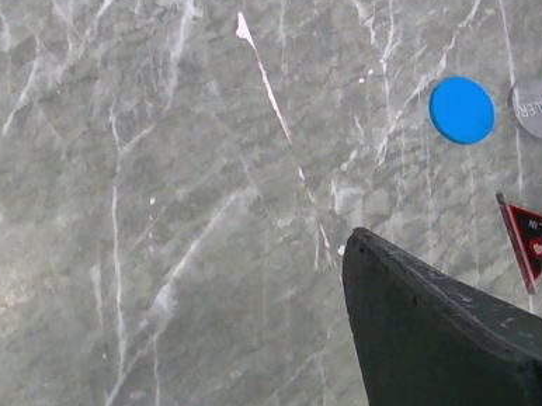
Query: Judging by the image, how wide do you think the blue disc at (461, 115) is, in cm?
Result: roughly 5.1 centimetres
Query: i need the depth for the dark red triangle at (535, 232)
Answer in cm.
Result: roughly 42.6 centimetres
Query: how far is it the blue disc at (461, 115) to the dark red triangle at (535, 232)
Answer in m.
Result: roughly 0.097 metres
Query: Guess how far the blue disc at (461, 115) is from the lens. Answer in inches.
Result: roughly 17.1 inches
